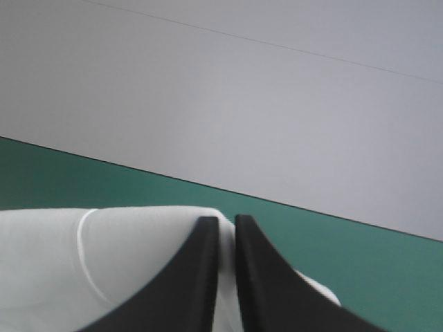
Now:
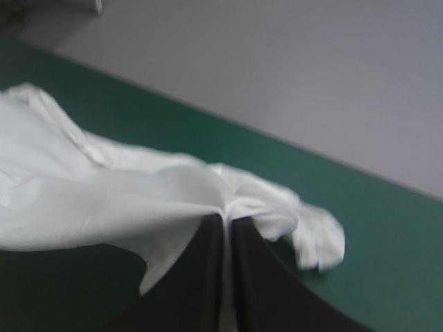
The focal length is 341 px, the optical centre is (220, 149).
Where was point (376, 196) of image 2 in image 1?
[329, 262]
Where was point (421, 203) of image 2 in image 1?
[390, 260]
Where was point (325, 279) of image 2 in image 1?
out of view
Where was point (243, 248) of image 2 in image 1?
on the gripper
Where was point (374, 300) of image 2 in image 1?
out of view
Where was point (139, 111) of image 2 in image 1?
out of view
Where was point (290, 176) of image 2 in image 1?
hidden
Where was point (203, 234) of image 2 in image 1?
on the gripper
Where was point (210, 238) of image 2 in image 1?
on the gripper
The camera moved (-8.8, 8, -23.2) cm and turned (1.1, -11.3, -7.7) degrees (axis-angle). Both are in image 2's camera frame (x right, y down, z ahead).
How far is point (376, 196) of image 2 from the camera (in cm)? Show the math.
In image 1: (329, 262)
Lens distortion: small
Without the rotation = (329, 262) rotated by (-1.1, 11.3, 7.7) degrees = (391, 299)
Disparity in y = 299 - 196 = 103 px
Pixels from centre = 299 - 149 = 150 px
Depth = (focal length * move down - pixels from centre * move ahead) / disparity = (341 * 8 - 150 * (-23.2)) / 103 = (2728 - (-3480)) / 103 = 6208 / 103 = 60.3 cm
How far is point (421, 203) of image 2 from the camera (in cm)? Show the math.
In image 1: (390, 260)
Lens distortion: small
Without the rotation = (390, 260) rotated by (-1.1, 11.3, 7.7) degrees = (466, 312)
Disparity in y = 312 - 203 = 109 px
Pixels from centre = 312 - 149 = 163 px
Depth = (focal length * move down - pixels from centre * move ahead) / disparity = (341 * 8 - 163 * (-23.2)) / 109 = (2728 - (-3781.6)) / 109 = 6509.6 / 109 = 59.7 cm
